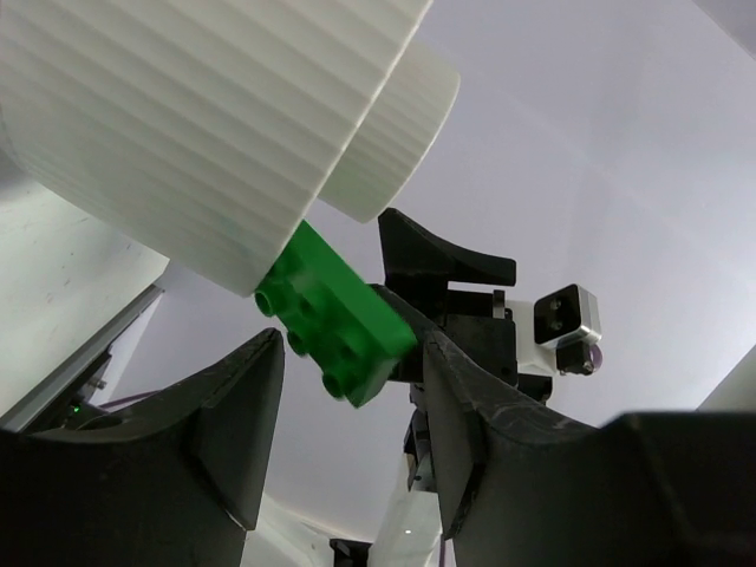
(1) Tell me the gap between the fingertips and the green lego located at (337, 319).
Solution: That's about 1 in.
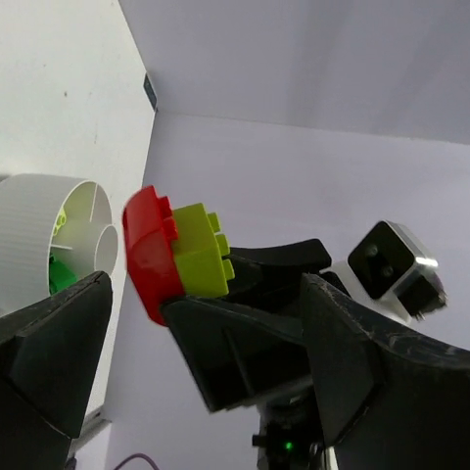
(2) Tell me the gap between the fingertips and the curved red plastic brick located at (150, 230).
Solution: That's about 1 in.
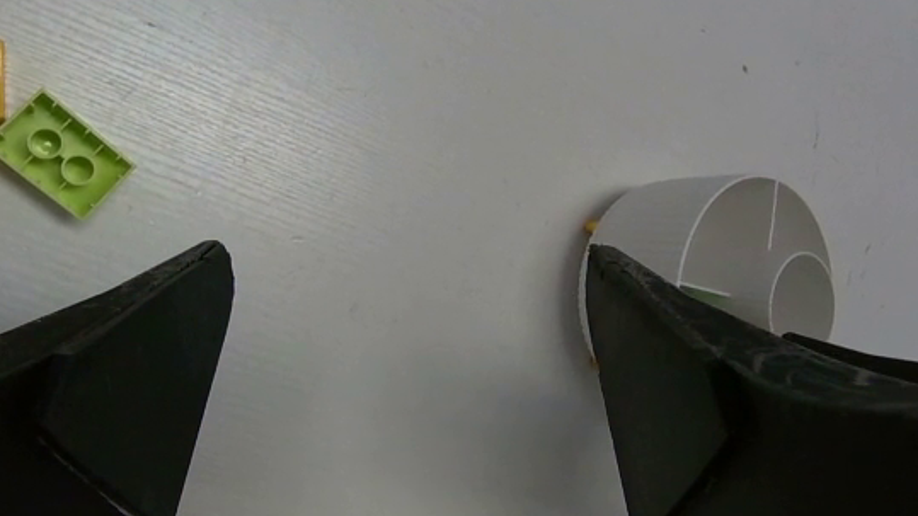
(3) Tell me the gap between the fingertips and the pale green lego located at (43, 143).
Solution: That's about 8 in.
